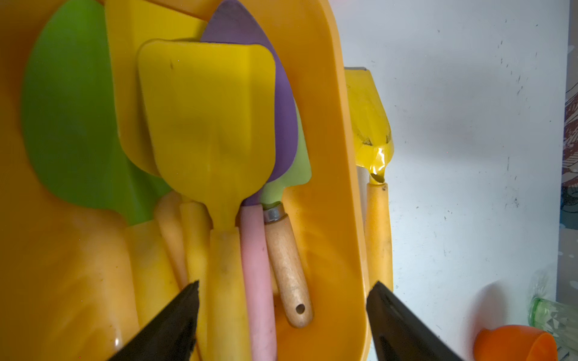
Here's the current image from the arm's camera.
To point right at the toy shovels @ (206,124), I need to shift 4 centimeters to the left and 6 centimeters up.
The along-axis distance from the fingertips to the toy shovels @ (206,124) works out to 4 centimeters.
